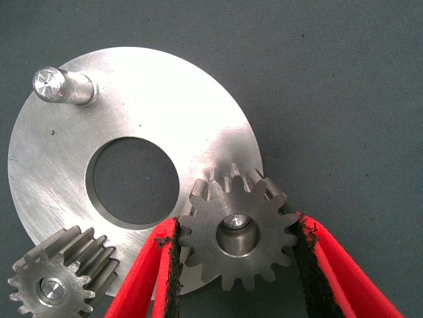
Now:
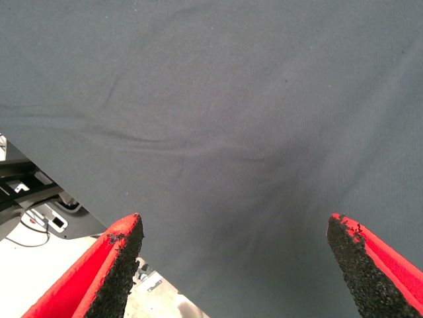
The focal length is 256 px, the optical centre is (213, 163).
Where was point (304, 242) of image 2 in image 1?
out of view
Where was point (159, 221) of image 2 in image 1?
out of view
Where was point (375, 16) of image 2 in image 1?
out of view
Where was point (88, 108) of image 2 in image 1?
out of view
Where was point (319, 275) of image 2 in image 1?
out of view
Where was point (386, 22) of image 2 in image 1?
out of view
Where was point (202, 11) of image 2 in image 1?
out of view
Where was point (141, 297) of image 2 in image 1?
out of view
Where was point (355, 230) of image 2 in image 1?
on the gripper
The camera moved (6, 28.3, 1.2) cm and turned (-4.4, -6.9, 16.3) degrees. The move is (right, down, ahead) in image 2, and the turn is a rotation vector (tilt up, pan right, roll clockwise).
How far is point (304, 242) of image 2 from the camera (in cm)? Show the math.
In image 1: out of view, so can't triangulate
Estimated depth ≈ 20.6 cm
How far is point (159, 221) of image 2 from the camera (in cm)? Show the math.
In image 1: out of view, so can't triangulate
Estimated depth ≈ 21.7 cm
